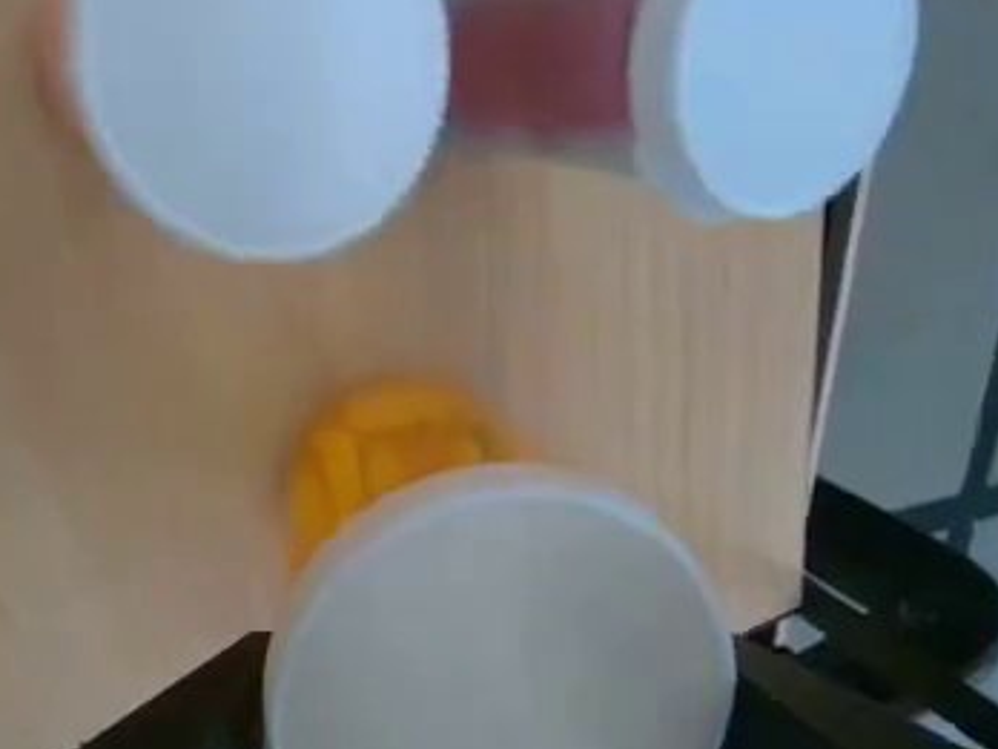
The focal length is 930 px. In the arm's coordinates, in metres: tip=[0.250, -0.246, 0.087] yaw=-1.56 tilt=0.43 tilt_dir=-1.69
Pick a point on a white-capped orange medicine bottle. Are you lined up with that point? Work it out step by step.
White-capped orange medicine bottle: at (500, 693)
Spot straight below the gripper: (479, 667)
Gap right in the image: about -0.009 m (as if seen from straight overhead; perspective puts the point's pixel right of the landing spot)
Gap up in the image: about 0.011 m (as if seen from straight overhead; perspective puts the point's pixel below the landing spot)
Image right, in the arm's axes = (cos(yaw), sin(yaw)) = (cos(-1.56), sin(-1.56)) = (0.011, -1.000)
Image up, in the arm's axes = (-sin(yaw), cos(yaw)) = (1.000, 0.011)
Move = gap right * image right + gap up * image up = -0.009 * (0.011, -1.000) + 0.011 * (1.000, 0.011) = (0.011, 0.009) m
Target = tip + move = (0.250, -0.246) + (0.011, 0.009) = (0.261, -0.237) m
Distance to move = sqrt(0.011^2 + 0.009^2) = 0.014 m
Lined up (within 0.02 m)? 0.014 < 0.02, so yes
